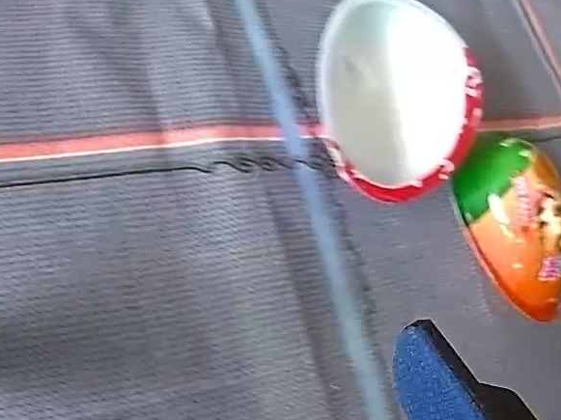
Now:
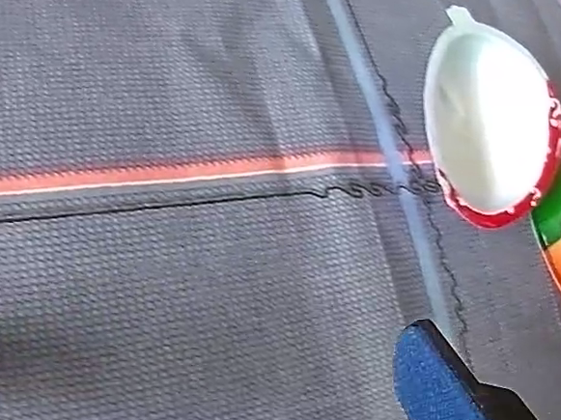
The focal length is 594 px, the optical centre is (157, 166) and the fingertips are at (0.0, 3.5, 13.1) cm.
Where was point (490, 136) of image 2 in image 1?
[401, 107]
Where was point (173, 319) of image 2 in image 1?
[39, 295]
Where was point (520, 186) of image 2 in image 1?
[430, 159]
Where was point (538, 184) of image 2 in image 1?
[450, 157]
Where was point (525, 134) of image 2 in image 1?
[439, 105]
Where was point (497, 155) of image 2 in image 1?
[408, 127]
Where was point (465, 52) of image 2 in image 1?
[372, 21]
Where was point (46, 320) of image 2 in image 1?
out of view
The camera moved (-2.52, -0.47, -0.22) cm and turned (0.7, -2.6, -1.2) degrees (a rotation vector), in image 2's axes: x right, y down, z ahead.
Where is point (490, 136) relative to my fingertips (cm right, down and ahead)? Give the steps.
In image 1: (401, 107)
Lens distortion: too large to triangulate
Depth by eye: about 16.5 cm
Right of the camera: about 10.4 cm
Down from the camera: about -0.9 cm
Offset = (right, down, depth) - fingertips = (10.4, -0.9, 16.5) - (0.0, 3.5, 13.1) = (10.4, -4.4, 3.4) cm
Between the fingers? no
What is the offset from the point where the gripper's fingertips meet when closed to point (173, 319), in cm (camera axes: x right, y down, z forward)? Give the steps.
In image 1: (39, 295)
Lens distortion: small
Corrected for the turn = (39, 295) rotated by (-0.7, 2.6, 1.2) degrees = (64, 299)
Parallax in x = 64 - 173 = -109 px
Pixels from centre = 64 - 157 = -93 px
Depth = (focal length * move right - pixels from centre * move ahead) / parallax = (594 * (-2.52) - (-93) * (-0.22)) / (-109) = (-1496.88 - 20.46) / (-109) = -1517.34 / (-109) = 13.9 cm
Right of the camera = (x - centre x) * depth / focal length = (173 - 157) * 13.9 / 594 = 0.4 cm
Down from the camera = (y - centre y) * depth / focal length = (319 - 166) * 13.9 / 594 = 3.6 cm
Offset = (right, down, depth) - fingertips = (0.4, 3.6, 13.9) - (0.0, 3.5, 13.1) = (0.4, 0.1, 0.8) cm
Between the fingers? maybe
